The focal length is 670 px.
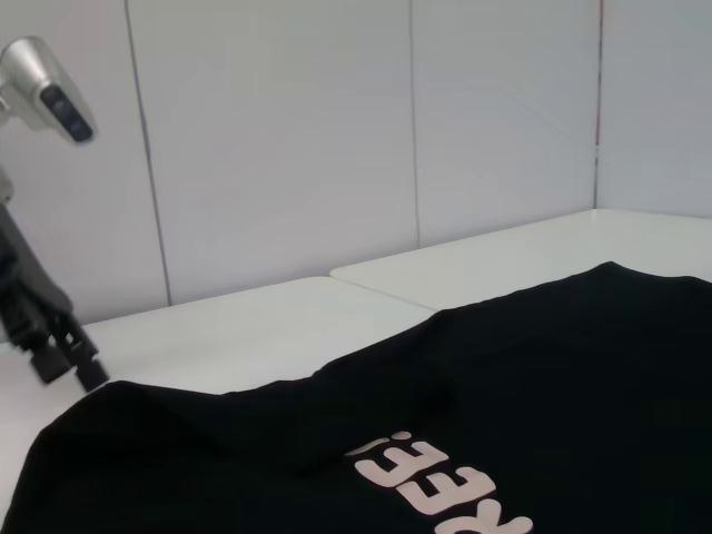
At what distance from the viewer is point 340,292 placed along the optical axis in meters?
0.830

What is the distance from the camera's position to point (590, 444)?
43.6 cm

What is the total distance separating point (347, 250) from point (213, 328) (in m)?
0.302

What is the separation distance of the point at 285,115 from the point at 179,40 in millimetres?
158

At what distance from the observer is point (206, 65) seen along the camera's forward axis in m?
0.814

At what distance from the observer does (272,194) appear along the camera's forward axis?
0.892 m

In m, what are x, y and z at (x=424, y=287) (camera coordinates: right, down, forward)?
(0.075, 0.023, 0.819)

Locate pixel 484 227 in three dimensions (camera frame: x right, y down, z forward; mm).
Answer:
(201, -68, 1113)

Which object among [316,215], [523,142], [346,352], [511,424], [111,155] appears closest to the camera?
[511,424]

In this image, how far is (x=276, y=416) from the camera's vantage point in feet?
1.581

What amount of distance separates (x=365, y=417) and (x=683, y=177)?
85.2 centimetres

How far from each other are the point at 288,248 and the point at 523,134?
46.2 centimetres

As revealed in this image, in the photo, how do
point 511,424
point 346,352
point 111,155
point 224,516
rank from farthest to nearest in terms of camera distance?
1. point 111,155
2. point 346,352
3. point 511,424
4. point 224,516

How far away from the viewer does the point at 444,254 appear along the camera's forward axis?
99.5 centimetres

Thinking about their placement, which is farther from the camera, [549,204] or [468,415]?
[549,204]

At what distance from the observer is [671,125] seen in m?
1.109

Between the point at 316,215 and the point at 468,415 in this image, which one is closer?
the point at 468,415

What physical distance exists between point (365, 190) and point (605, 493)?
65.0 cm

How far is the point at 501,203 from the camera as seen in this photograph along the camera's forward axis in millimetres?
1123

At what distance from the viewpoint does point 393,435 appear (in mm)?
464

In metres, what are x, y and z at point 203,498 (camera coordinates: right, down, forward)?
(-0.093, 0.134, 0.394)

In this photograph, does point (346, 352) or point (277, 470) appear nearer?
point (277, 470)

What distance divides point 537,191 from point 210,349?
0.709 m
